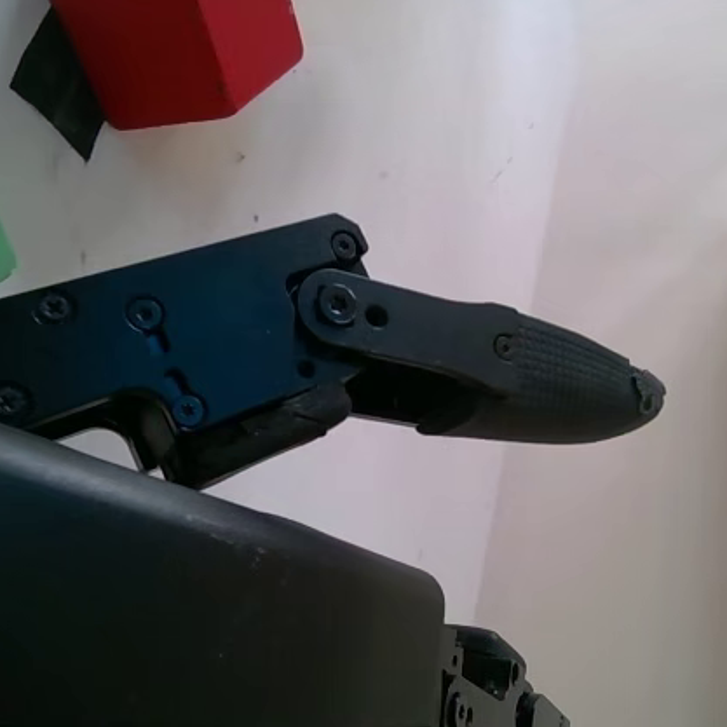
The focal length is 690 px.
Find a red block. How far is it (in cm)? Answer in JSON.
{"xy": [169, 54], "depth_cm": 18.3}
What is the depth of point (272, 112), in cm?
28.7
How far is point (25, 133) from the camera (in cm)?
18.4
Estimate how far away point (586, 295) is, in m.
0.78
